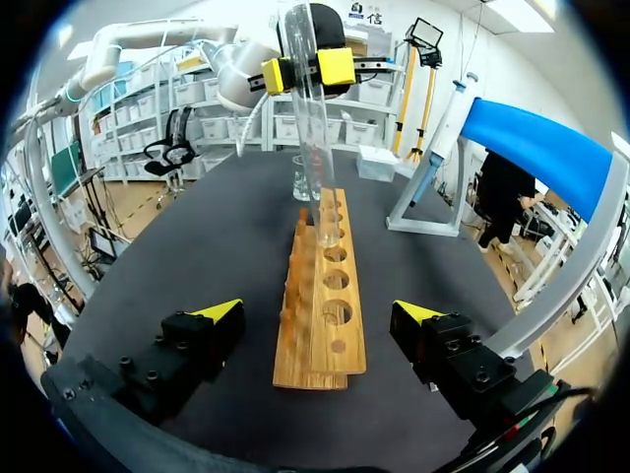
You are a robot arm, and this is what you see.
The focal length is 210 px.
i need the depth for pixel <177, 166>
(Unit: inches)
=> 58 inches
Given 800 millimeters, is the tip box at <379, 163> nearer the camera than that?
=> yes
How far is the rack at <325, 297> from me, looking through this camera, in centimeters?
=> 15 centimeters
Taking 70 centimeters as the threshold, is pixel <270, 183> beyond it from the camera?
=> no
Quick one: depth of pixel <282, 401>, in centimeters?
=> 14 centimeters
